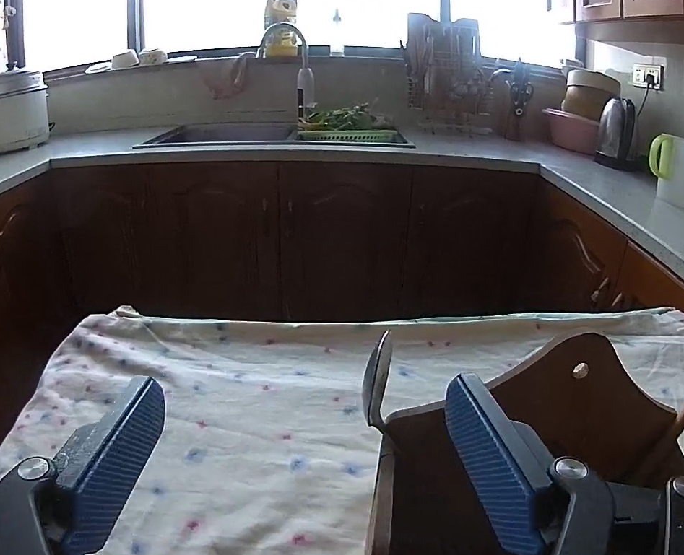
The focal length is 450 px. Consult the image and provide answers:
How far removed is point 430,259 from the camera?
48.87 inches

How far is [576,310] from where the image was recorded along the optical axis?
0.917 m

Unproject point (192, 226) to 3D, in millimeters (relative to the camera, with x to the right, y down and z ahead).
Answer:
(-417, -141, 1194)

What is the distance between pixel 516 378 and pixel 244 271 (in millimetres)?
1161

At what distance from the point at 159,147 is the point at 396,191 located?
67.4 cm

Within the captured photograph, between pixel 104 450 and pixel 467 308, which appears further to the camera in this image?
pixel 467 308

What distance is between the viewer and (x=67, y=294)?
1.260 metres

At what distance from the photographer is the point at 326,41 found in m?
1.567

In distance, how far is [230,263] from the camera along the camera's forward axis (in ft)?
4.099

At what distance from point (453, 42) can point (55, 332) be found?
5.287 feet

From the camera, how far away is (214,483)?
0.928 feet

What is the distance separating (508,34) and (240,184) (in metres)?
1.327

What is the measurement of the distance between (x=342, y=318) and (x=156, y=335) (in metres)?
0.922

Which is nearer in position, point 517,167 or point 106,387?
point 106,387

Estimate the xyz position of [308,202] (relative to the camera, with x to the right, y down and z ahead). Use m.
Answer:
(-0.089, -0.199, 1.169)

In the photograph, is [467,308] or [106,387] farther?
[467,308]

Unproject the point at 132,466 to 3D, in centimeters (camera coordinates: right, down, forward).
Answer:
(-4.6, 4.3, 8.6)

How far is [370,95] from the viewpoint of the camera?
1.519m

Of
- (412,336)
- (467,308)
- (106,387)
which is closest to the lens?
(106,387)

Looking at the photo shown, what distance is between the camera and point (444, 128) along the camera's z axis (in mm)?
1466

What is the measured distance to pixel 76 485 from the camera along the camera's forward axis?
0.209 feet

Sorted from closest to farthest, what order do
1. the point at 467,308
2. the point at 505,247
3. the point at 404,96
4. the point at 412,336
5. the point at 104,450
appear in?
1. the point at 104,450
2. the point at 412,336
3. the point at 505,247
4. the point at 467,308
5. the point at 404,96

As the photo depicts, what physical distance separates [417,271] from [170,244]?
712 millimetres
